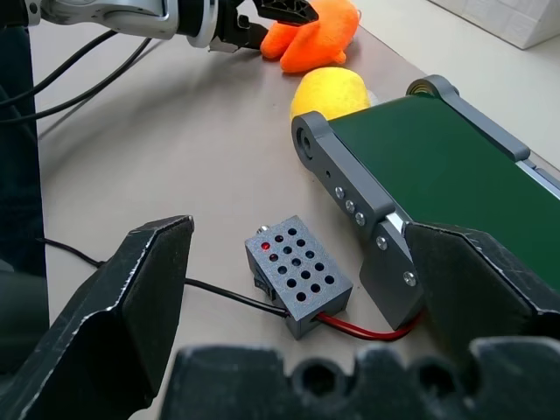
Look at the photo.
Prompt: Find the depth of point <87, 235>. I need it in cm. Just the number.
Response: 25.4

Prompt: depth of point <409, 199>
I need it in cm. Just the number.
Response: 18.4

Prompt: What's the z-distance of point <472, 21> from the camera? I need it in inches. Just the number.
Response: 16.7

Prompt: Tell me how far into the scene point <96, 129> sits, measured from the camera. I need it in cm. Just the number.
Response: 32.7

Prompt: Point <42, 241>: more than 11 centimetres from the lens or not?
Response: Yes

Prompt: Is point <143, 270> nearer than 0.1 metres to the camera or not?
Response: Yes

